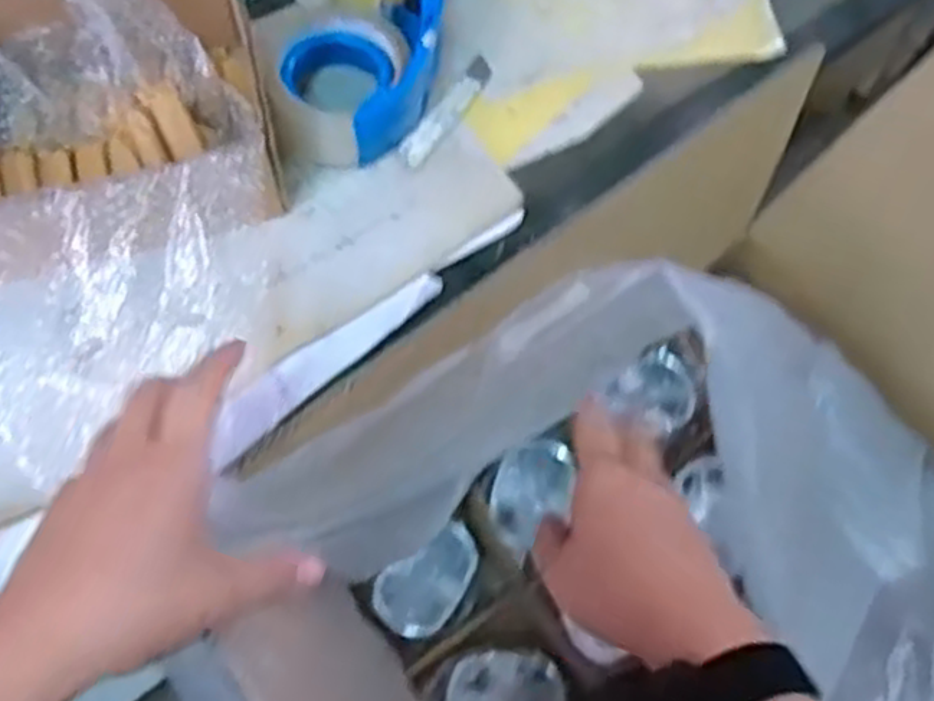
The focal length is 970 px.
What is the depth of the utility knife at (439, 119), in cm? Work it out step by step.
Opposite edges: (489, 66), (404, 163)
Physical size across the line of sight ≈ 8.9 cm
Size in pixels = √((489 − 404)² + (163 − 66)²) = 129 px
Depth = focal length × physical size ÷ size in pixels = 970 × 8.9 ÷ 129 = 66.9 cm
